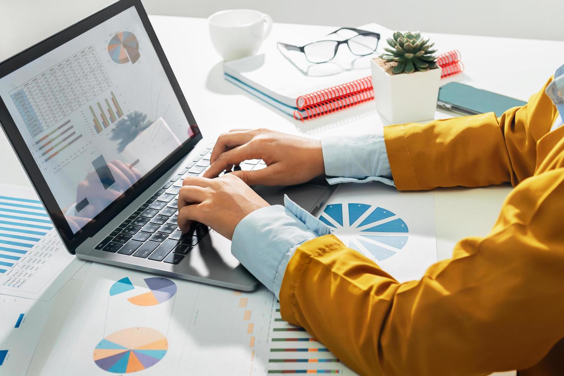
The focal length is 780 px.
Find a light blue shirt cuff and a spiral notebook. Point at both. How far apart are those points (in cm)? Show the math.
Light blue shirt cuff: pixel (274, 239), depth ≈ 72.5 cm
Spiral notebook: pixel (313, 79), depth ≈ 110.7 cm
Difference across the image ≈ 20.9 cm
Depth difference = 110.7 − 72.5 = 38.2 cm
Straight-line distance = √(difference across the image² + depth difference²) = √(20.9² + 38.2²) = 43.5 cm
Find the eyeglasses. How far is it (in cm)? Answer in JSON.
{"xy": [331, 47], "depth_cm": 118.7}
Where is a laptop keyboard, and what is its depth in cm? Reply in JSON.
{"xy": [162, 220], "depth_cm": 82.4}
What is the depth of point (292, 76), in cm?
112.3
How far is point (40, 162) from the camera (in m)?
0.769
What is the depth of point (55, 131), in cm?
79.0
